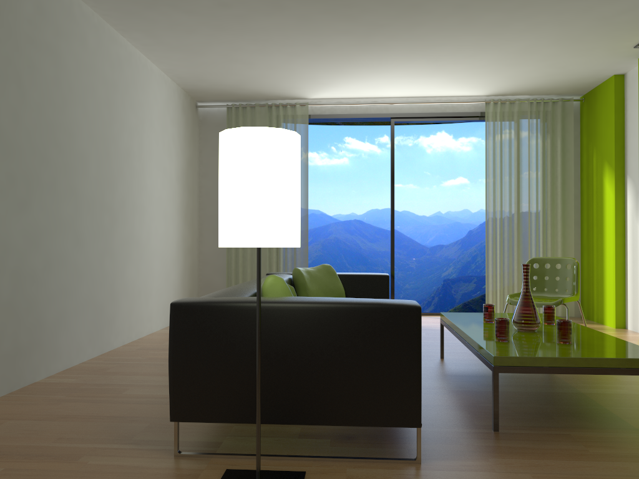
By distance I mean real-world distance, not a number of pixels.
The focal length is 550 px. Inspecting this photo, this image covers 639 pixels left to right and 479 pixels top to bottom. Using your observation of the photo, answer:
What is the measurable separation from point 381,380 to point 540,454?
2.45 feet

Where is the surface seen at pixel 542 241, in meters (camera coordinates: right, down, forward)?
(2.62, 0.03, 6.51)

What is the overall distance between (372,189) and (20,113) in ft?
33.3

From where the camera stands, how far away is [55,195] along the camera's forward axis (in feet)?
12.1

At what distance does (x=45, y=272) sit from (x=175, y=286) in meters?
2.55

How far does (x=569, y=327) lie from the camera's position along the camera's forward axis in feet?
9.38

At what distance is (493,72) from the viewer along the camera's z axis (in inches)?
224

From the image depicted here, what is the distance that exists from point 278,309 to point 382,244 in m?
10.9

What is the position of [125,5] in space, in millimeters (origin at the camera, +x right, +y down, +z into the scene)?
(-1437, -1738, 4105)

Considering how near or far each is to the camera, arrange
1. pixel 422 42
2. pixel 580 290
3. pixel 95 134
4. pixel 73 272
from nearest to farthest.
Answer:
pixel 73 272
pixel 95 134
pixel 422 42
pixel 580 290

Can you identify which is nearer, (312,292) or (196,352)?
(196,352)

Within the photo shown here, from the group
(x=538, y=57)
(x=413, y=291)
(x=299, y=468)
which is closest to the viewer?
(x=299, y=468)

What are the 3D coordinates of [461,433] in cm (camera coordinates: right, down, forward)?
(65, 88, 252)

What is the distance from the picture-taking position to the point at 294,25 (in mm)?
4473

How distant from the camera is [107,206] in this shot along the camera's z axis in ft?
14.6

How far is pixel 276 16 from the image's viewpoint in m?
4.30

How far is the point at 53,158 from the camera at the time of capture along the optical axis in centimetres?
365

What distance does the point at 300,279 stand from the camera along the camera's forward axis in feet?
13.8

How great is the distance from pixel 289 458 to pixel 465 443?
770 mm

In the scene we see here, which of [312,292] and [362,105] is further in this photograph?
[362,105]

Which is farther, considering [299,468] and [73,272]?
[73,272]

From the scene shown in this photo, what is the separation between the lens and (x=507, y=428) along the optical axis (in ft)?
8.47

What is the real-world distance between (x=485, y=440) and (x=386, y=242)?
10.6m
